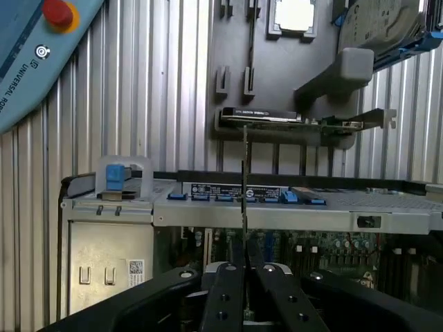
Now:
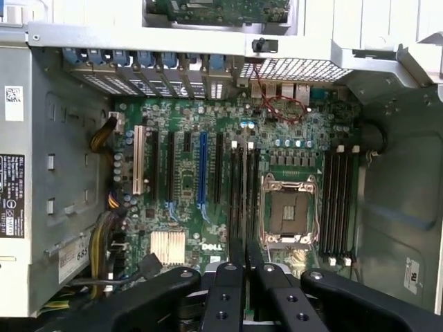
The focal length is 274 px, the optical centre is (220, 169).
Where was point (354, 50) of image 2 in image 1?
[441, 212]
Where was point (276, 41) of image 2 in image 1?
[379, 217]
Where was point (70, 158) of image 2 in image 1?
hidden
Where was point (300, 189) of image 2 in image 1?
hidden
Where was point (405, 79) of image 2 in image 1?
out of view
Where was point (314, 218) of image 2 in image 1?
hidden
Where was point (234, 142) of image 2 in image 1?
[299, 247]
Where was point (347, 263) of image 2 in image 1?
out of view
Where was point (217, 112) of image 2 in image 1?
hidden
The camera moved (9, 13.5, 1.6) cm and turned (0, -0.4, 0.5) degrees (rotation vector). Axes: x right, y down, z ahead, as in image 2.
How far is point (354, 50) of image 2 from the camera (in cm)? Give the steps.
Same point in image 1: (441, 212)
Lens distortion: small
With the camera's turn undone = (441, 212) rotated by (0, 0.4, -0.5) degrees = (445, 210)
Shift in y = 210 − 50 = 160 px
Pixels from centre = 210 − 169 = 41 px
Depth = (focal length × move down − pixels from centre × move ahead) / shift = (274 × 13.5 − 41 × 1.6) / 160 = (3699 − 65.6) / 160 = 3633.4 / 160 = 22.7 cm
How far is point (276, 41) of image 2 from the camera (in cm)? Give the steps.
Same point in image 1: (379, 217)
Lens distortion: small
With the camera's turn undone = (379, 217) rotated by (0, 0.4, -0.5) degrees = (382, 216)
Shift in y = 216 − 41 = 175 px
Pixels from centre = 216 − 169 = 47 px
Depth = (focal length × move down − pixels from centre × move ahead) / shift = (274 × 13.5 − 47 × 1.6) / 175 = (3699 − 75.2) / 175 = 3623.8 / 175 = 20.7 cm
